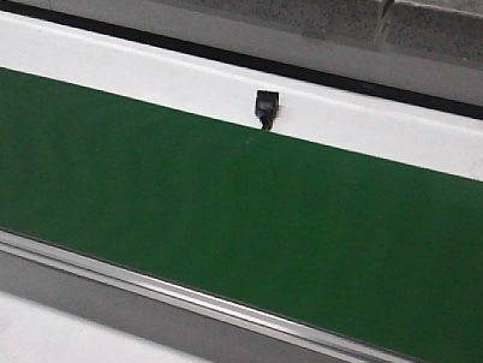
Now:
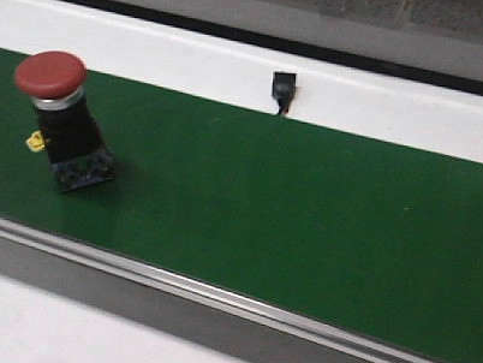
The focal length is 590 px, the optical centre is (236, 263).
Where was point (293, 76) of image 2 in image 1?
[276, 94]
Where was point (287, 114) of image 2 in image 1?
[271, 130]
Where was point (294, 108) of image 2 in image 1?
[277, 126]
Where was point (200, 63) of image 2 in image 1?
[185, 81]
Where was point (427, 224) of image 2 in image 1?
[403, 232]
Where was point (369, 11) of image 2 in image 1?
[347, 33]
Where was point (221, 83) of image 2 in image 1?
[206, 101]
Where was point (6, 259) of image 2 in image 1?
out of view
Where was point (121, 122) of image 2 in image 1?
[109, 135]
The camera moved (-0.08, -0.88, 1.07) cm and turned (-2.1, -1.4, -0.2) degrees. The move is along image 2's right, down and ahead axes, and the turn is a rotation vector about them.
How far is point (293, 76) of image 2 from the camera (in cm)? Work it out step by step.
In image 1: (276, 94)
Lens distortion: small
Without the rotation = (276, 94) rotated by (2.1, 1.4, 0.2) degrees = (292, 70)
Disparity in y = 70 − 76 = -6 px, too small to triangulate
Estimated depth ≈ 52.2 cm
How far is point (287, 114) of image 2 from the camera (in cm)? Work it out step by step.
In image 1: (271, 130)
Lens distortion: small
Without the rotation = (271, 130) rotated by (2.1, 1.4, 0.2) degrees = (286, 107)
Disparity in y = 107 − 114 = -7 px, too small to triangulate
Estimated depth ≈ 51.2 cm
